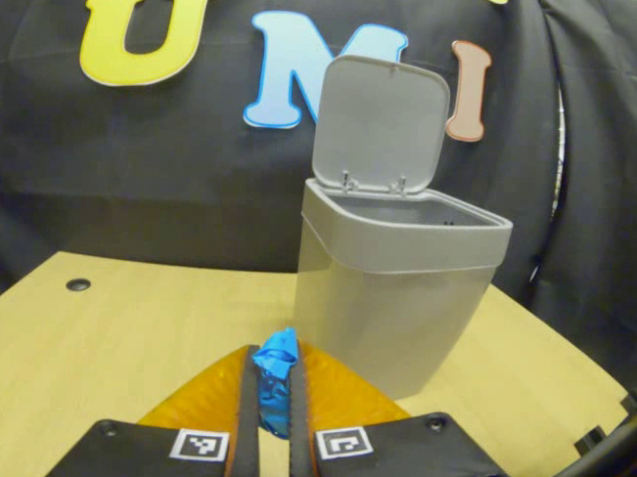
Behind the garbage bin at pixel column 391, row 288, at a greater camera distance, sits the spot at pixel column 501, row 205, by 61.8 centimeters.
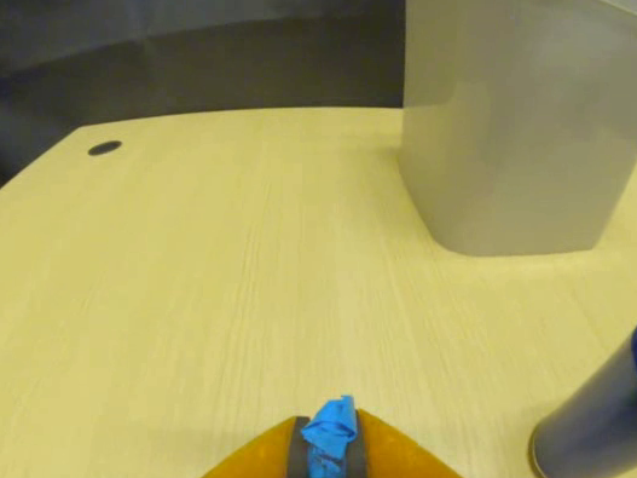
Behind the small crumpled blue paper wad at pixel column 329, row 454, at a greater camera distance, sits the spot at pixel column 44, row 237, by 23.4 centimeters.
